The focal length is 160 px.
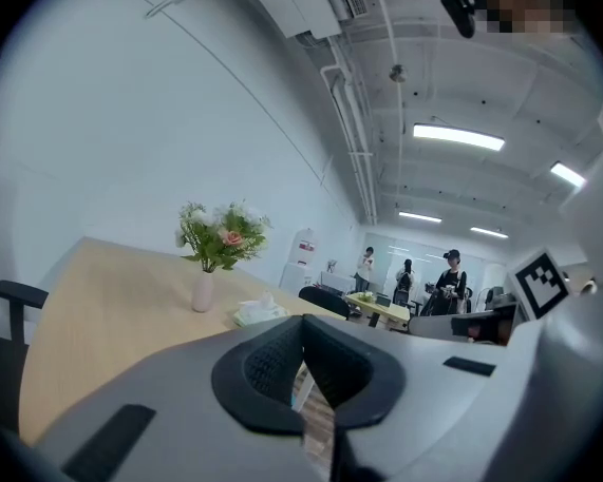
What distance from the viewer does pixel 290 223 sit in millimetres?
1903

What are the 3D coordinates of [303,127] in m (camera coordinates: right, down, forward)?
(0.023, -1.372, 1.674)

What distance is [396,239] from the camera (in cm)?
455.0

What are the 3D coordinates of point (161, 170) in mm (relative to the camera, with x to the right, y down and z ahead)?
(-792, -399, 682)

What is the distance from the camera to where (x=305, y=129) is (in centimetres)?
171.1

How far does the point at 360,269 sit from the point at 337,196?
2.020 meters

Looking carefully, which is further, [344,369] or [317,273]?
[317,273]

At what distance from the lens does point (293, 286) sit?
188.8 cm

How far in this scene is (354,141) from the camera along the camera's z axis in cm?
199.8

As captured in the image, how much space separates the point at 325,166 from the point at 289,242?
135.3 centimetres

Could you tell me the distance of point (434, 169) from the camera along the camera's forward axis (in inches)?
110.34

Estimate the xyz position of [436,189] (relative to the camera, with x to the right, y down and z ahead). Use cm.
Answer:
(361.8, -139.4, 339.3)

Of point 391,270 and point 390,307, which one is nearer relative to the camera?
point 390,307

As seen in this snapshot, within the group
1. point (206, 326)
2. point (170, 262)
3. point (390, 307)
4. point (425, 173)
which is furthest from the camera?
point (425, 173)

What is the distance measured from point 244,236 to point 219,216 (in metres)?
0.084

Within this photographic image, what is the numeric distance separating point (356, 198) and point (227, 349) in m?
4.613

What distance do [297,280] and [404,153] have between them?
11.062 ft

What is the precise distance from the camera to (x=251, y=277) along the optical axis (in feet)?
3.295

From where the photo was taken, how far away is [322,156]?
2.211 metres

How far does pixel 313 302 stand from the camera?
3.881 feet

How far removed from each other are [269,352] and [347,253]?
474.1 centimetres

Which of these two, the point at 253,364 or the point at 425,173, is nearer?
the point at 253,364

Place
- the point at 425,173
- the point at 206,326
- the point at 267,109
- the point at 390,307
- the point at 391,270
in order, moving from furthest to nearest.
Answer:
the point at 391,270 → the point at 425,173 → the point at 390,307 → the point at 267,109 → the point at 206,326
